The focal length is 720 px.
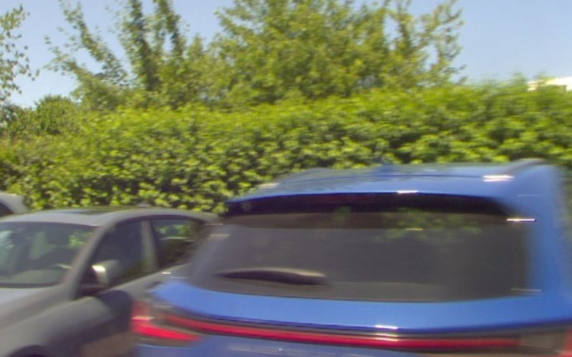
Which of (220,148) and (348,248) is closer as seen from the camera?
(348,248)

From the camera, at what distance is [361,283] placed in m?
2.78

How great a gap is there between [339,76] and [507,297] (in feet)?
32.9

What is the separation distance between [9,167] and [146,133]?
2924 millimetres

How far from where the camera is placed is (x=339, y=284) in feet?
8.70

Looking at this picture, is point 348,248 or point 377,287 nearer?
point 348,248

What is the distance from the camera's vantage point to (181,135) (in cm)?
939

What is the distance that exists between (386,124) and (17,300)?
5122 mm

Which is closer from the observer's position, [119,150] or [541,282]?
[541,282]

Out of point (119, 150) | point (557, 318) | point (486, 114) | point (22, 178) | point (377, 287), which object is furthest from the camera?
point (22, 178)

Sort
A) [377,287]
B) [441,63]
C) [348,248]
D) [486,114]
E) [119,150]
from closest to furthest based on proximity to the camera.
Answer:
[348,248]
[377,287]
[486,114]
[119,150]
[441,63]

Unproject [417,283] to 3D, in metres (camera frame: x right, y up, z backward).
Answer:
(0.45, -0.36, -2.60)

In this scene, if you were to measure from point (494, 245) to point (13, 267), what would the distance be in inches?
182

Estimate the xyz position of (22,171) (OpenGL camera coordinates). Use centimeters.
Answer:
(-414, 12, -1084)

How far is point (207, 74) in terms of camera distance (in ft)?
43.3

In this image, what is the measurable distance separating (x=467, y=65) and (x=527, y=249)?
11.1m

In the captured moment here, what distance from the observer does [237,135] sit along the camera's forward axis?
9024 mm

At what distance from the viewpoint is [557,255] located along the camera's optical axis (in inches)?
94.1

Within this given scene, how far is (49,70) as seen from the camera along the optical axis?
1093cm

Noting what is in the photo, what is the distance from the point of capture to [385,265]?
8.35 ft

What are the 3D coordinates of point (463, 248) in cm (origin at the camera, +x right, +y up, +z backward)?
(56, -22, -238)

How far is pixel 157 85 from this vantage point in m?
12.2

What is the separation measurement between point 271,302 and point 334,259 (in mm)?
289
